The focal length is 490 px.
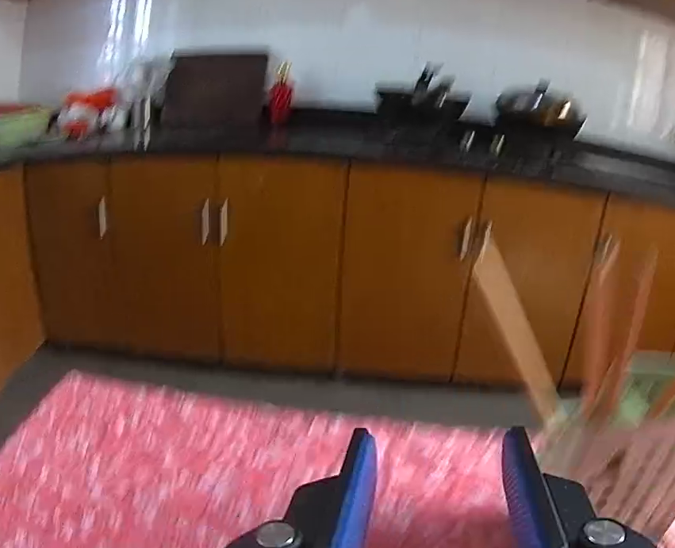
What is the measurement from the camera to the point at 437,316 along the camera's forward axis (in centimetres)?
147.7

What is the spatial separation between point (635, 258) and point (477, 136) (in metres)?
0.669

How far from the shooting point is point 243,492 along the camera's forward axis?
0.354 meters

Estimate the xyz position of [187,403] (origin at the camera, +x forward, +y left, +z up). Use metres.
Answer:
(0.454, 0.152, -0.122)

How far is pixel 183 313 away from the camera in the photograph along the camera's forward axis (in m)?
1.559

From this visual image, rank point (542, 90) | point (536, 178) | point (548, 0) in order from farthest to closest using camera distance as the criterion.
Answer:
point (548, 0) → point (542, 90) → point (536, 178)

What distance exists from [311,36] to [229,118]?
0.440 m

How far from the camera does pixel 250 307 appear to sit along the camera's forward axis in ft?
5.002

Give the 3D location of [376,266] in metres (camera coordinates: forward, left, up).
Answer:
(1.436, -0.114, 0.023)

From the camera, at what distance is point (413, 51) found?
5.653ft

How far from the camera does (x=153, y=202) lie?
143.2cm

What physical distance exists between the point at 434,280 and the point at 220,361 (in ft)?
2.519

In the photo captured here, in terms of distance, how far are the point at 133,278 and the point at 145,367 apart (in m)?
0.328

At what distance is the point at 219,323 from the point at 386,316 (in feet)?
1.784

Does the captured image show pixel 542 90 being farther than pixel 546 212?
Yes

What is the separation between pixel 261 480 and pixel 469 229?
1.131 metres

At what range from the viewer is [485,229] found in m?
1.359

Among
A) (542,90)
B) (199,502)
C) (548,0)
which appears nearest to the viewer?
(199,502)

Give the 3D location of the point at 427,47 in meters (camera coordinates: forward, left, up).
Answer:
(1.711, -0.304, 0.873)

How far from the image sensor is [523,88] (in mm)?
1710

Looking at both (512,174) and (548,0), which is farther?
(548,0)

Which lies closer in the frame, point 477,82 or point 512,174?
point 512,174

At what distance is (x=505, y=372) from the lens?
5.026 feet
